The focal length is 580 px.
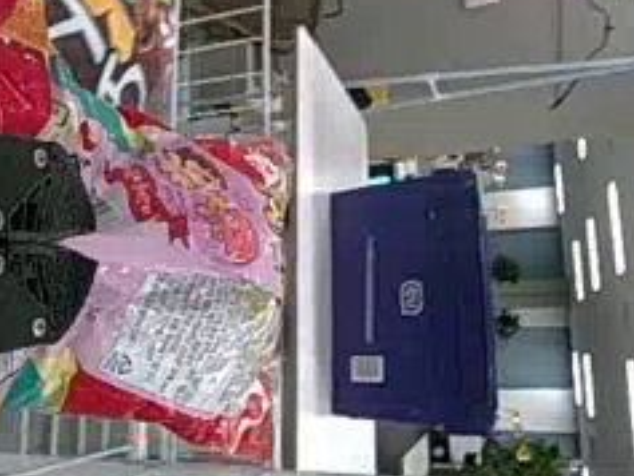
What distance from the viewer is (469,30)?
2125mm

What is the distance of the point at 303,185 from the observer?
1209 mm

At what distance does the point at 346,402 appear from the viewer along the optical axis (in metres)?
1.218

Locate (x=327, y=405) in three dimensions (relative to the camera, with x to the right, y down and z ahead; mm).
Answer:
(21, 350, 1217)

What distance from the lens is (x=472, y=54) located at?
6.923ft

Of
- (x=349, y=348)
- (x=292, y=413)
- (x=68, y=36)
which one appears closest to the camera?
(x=68, y=36)

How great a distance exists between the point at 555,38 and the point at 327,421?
1560 mm

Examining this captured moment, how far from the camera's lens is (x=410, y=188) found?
1.258 meters

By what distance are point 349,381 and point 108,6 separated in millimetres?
1022

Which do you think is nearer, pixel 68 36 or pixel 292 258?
pixel 68 36

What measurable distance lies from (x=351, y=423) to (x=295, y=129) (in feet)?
2.201

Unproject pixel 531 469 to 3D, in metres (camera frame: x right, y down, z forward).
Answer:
(2.917, 3.171, 8.039)

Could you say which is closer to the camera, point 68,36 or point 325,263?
point 68,36

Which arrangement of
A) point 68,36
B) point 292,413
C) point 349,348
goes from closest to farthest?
point 68,36 < point 292,413 < point 349,348

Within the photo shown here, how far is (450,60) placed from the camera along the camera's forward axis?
2.134 metres

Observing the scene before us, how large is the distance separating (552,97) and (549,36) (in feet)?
0.810

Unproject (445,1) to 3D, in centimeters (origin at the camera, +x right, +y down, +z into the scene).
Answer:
(47.4, -88.1, 217.6)

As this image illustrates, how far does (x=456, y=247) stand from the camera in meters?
1.191

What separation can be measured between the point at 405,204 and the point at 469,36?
1.149 metres

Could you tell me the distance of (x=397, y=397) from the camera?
1.179 m

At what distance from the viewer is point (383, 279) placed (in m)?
1.240

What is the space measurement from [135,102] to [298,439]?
2.876 feet
